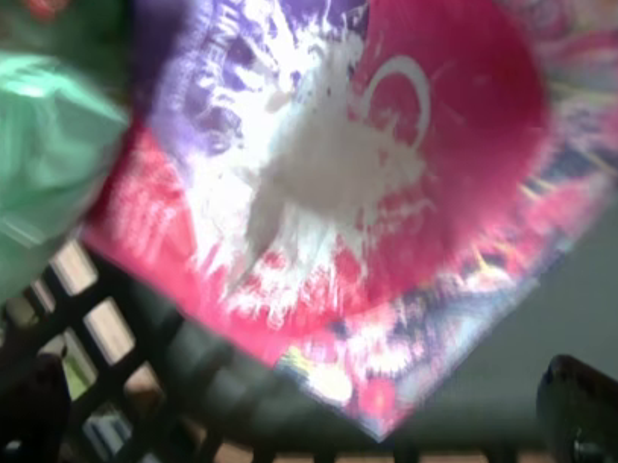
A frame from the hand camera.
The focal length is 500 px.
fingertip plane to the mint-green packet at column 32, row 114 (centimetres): 5.3
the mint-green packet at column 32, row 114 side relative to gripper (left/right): left
